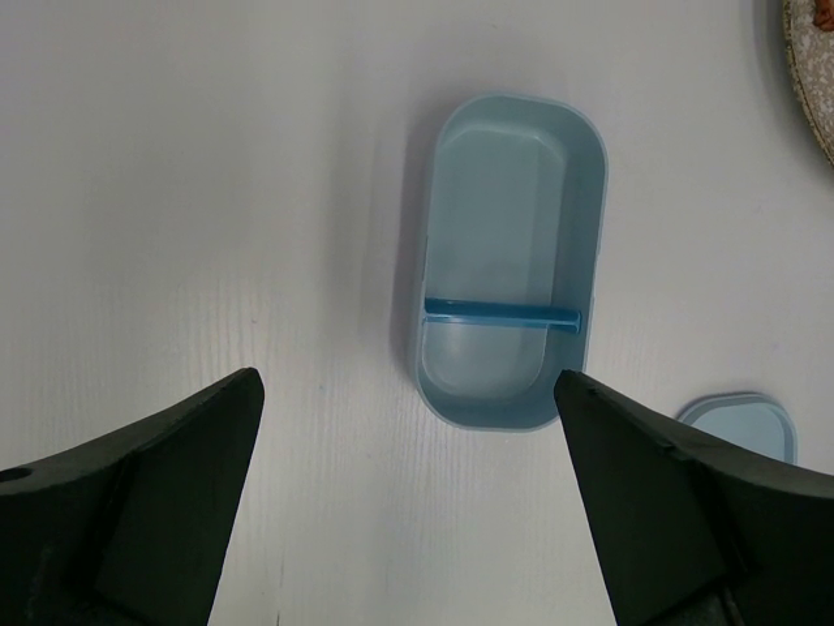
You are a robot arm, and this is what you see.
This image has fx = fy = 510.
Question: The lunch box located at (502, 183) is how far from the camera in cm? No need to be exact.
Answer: 32 cm

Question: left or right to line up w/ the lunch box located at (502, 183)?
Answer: Right

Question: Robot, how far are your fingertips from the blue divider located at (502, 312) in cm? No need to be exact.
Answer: 18 cm

